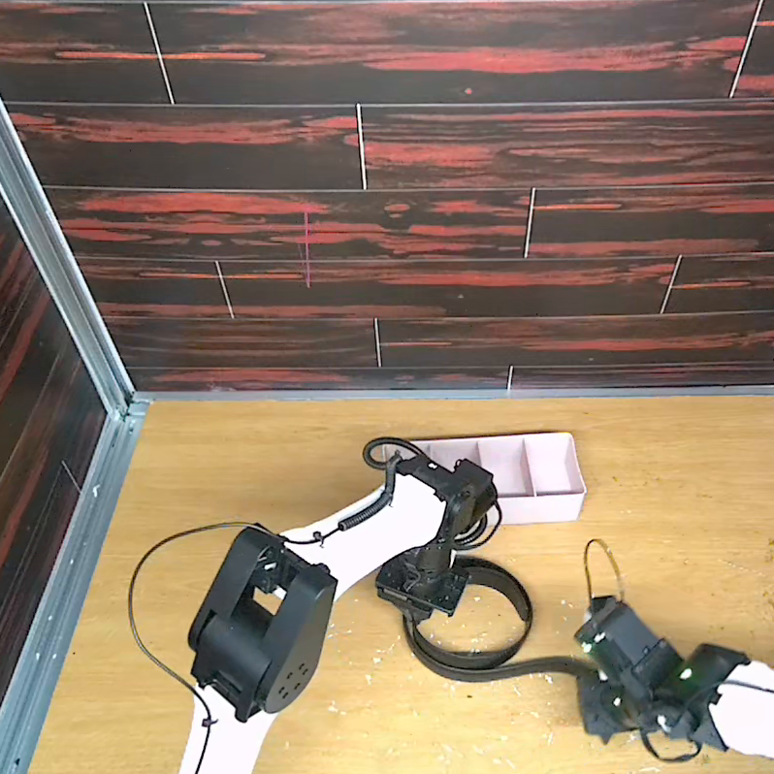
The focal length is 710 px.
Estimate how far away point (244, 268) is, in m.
1.05
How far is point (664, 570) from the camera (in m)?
1.02
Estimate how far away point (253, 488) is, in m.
1.13
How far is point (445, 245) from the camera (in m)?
1.02
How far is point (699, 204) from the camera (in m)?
0.97
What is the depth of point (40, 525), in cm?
102.7
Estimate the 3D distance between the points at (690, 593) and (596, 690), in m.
0.27
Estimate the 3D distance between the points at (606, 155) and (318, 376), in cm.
57.9
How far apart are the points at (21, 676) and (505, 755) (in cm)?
65.6
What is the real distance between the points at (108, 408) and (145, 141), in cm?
50.8
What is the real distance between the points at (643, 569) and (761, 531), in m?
0.20
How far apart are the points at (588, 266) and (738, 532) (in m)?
0.45
